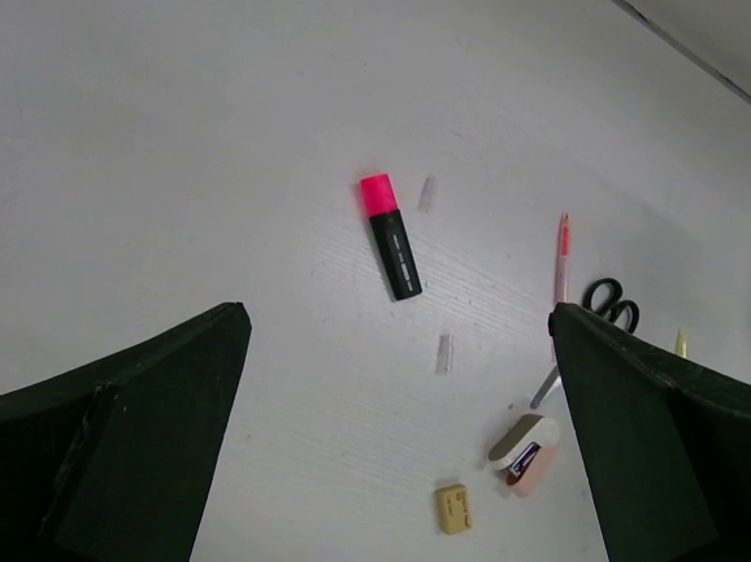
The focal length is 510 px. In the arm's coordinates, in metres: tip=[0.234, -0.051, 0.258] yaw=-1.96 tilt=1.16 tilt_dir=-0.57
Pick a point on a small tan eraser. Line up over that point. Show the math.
Small tan eraser: pixel (455, 515)
Going straight down, the gripper lands at: (282, 354)
Error right in the picture ≈ 0.136 m
Error up in the picture ≈ -0.125 m
Picture right, in the arm's axes = (cos(yaw), sin(yaw)) = (cos(-1.96), sin(-1.96)) = (-0.379, -0.925)
Picture up, in the arm's axes = (-sin(yaw), cos(yaw)) = (0.925, -0.379)
Move = error right × picture right + error up × picture up = 0.136 × (-0.379, -0.925) + (-0.125) × (0.925, -0.379) = (-0.167, -0.078) m
New position = tip + move = (0.234, -0.051) + (-0.167, -0.078) = (0.067, -0.129) m
Distance to move = √((-0.167)² + (-0.078)²) = 0.184 m
Lined up before moving (within 0.02 m)? 0.184 ≥ 0.02, so no
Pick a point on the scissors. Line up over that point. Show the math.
Scissors: pixel (611, 309)
Going straight down, the gripper lands at: (282, 354)
Error right in the picture ≈ 0.313 m
Error up in the picture ≈ 0.045 m
Picture right, in the arm's axes = (cos(yaw), sin(yaw)) = (cos(-1.96), sin(-1.96)) = (-0.379, -0.925)
Picture up, in the arm's axes = (-sin(yaw), cos(yaw)) = (0.925, -0.379)
Move = error right × picture right + error up × picture up = 0.313 × (-0.379, -0.925) + 0.045 × (0.925, -0.379) = (-0.077, -0.307) m
New position = tip + move = (0.234, -0.051) + (-0.077, -0.307) = (0.157, -0.358) m
Distance to move = √((-0.077)² + (-0.307)²) = 0.317 m
Lined up before moving (within 0.02 m)? 0.317 ≥ 0.02, so no
